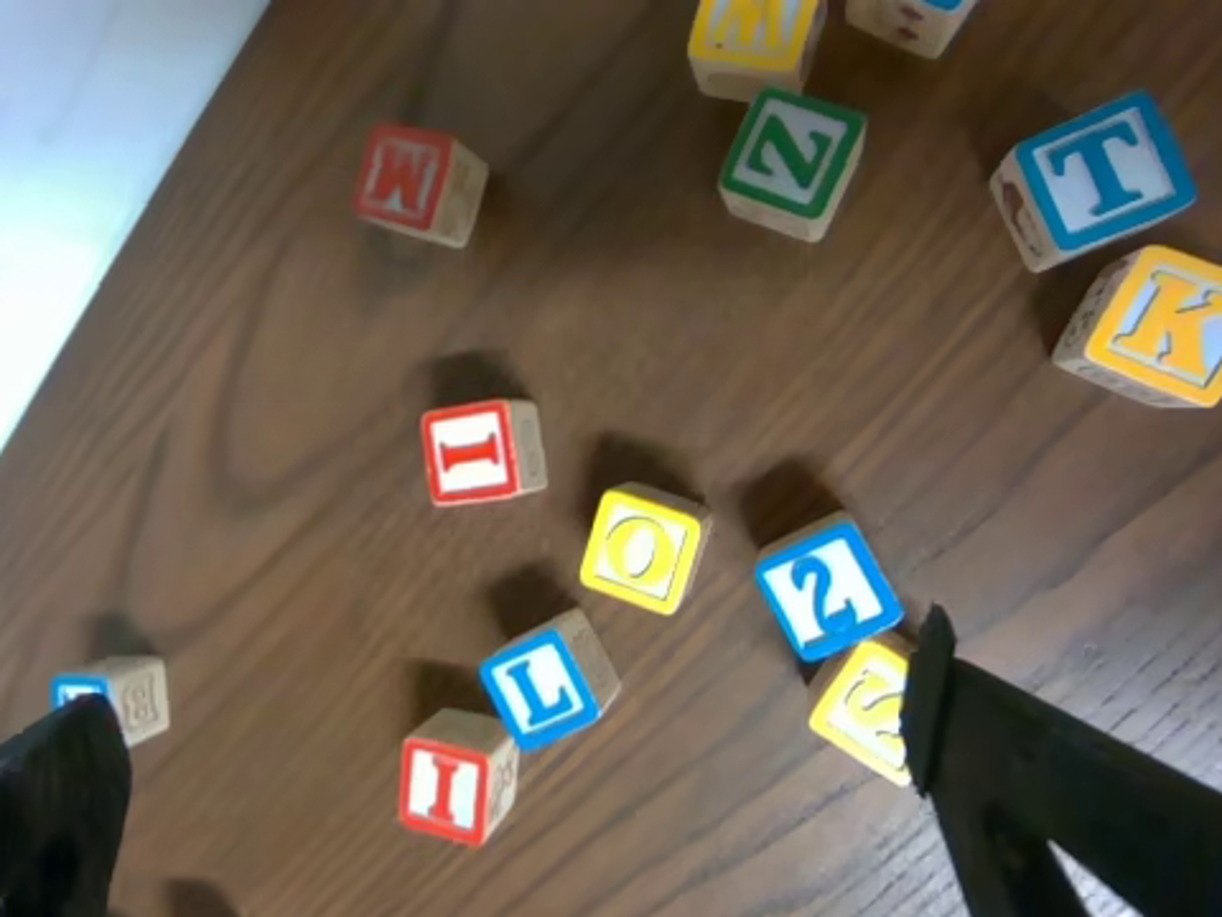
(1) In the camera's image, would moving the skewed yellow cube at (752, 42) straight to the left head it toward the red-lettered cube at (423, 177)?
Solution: Yes
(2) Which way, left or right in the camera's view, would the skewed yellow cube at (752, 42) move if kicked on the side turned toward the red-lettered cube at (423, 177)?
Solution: Right
